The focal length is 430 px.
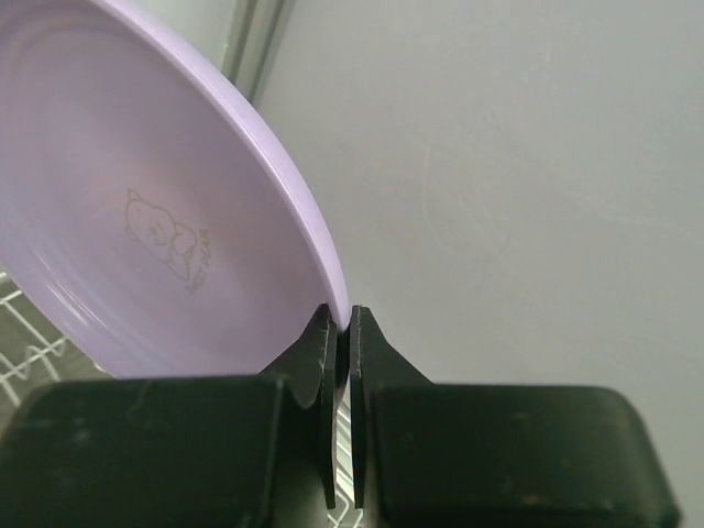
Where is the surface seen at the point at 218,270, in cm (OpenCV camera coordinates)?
(-5.5, 0.3, 17.3)

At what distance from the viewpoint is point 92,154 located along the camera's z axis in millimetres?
170

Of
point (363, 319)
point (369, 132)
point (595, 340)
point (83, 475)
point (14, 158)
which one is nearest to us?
point (83, 475)

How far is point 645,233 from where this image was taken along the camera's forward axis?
0.266m

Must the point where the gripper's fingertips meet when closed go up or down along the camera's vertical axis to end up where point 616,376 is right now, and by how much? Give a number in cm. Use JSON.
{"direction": "down", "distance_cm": 6.6}

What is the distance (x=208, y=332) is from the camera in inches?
7.97

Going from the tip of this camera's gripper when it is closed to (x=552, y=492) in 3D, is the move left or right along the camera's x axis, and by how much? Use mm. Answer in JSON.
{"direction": "right", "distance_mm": 17}

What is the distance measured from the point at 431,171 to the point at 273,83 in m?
0.175

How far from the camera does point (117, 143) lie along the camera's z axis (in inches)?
6.27

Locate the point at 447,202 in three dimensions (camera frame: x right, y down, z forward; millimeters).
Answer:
(74, -48, 341)

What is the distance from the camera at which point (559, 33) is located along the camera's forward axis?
0.812ft

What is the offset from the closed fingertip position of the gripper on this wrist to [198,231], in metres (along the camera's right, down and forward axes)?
(-0.057, -0.030, 0.016)

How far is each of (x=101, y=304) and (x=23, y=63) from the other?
0.117 meters

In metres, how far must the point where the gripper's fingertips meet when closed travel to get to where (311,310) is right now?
0.012

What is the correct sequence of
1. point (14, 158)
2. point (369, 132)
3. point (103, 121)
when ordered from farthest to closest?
point (369, 132), point (14, 158), point (103, 121)

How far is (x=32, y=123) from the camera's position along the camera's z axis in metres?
0.168

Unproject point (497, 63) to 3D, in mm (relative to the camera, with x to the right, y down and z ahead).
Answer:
(93, -129, 275)

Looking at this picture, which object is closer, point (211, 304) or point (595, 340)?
point (211, 304)

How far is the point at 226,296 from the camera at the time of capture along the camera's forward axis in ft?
0.593

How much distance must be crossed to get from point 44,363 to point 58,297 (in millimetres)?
223

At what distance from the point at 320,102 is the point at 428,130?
10.6 cm

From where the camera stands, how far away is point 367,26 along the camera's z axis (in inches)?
12.47

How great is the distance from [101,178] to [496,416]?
0.189 metres

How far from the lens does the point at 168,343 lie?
220 mm

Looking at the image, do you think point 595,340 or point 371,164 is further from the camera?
point 371,164

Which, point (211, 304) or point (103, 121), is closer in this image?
point (103, 121)

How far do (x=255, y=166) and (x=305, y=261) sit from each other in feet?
0.110
